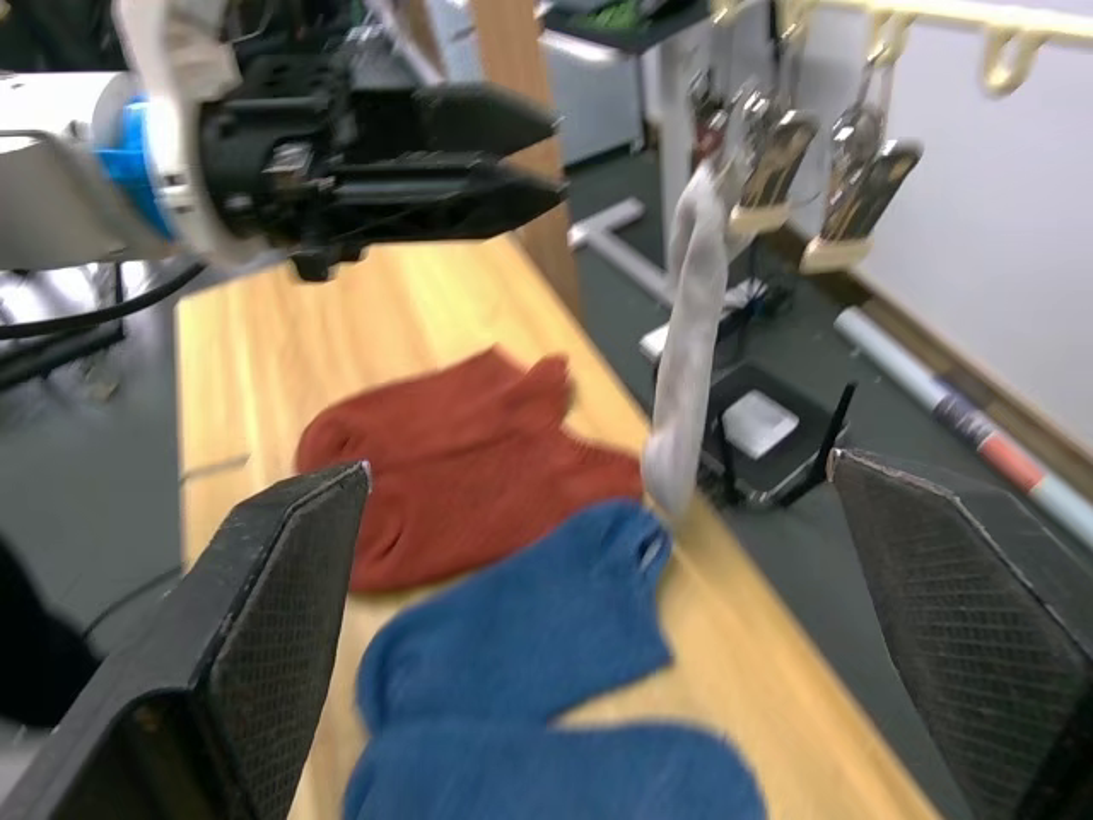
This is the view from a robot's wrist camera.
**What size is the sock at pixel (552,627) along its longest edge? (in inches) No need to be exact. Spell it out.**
six inches

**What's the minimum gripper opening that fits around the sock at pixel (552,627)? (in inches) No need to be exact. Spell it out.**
three inches

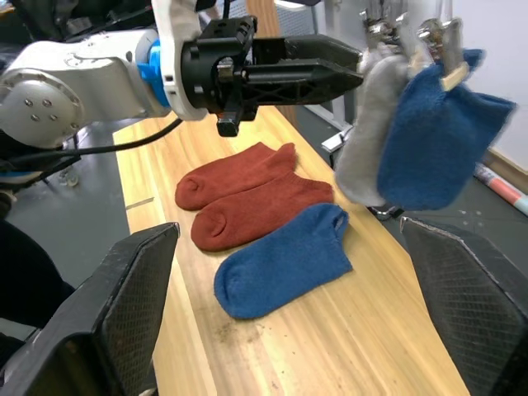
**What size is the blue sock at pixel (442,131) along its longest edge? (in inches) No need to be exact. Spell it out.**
five inches

